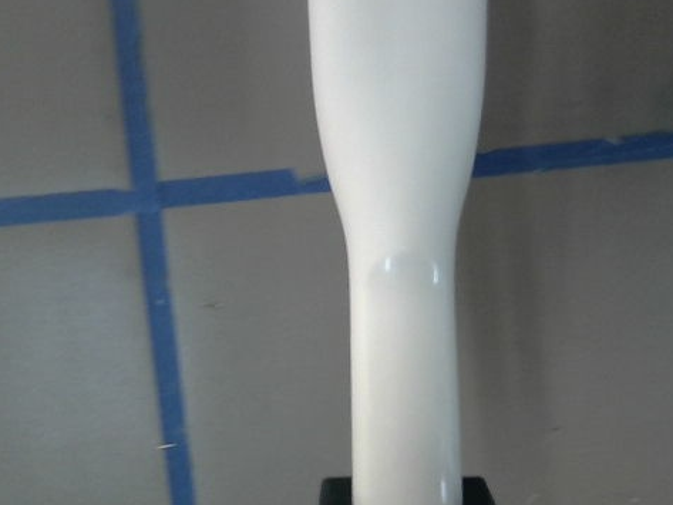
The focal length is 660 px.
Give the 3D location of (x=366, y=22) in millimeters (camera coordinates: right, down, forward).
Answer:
(6, -47, 138)

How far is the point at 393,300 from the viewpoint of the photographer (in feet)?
0.443

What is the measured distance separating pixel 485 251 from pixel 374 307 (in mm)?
128

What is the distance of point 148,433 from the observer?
255mm

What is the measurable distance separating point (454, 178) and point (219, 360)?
14.4 cm

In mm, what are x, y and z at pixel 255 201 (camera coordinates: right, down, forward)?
(-30, -19, 246)

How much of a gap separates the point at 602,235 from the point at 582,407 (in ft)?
0.231

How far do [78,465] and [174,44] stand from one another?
0.163 metres

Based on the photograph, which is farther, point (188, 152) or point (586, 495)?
point (586, 495)

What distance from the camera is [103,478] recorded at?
25.6cm

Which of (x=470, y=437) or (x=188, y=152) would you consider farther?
(x=470, y=437)

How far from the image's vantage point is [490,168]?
0.819 feet

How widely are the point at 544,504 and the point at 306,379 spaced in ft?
0.373

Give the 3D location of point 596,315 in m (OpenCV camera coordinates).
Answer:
(0.103, 0.025, 0.259)

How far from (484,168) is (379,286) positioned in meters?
0.128

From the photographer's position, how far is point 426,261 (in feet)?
0.449

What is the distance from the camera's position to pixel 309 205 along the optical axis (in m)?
0.247

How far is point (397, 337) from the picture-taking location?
0.134 m

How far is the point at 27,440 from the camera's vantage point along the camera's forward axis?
0.253 meters

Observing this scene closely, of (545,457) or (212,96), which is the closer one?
(212,96)

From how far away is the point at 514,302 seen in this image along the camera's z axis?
0.842 ft
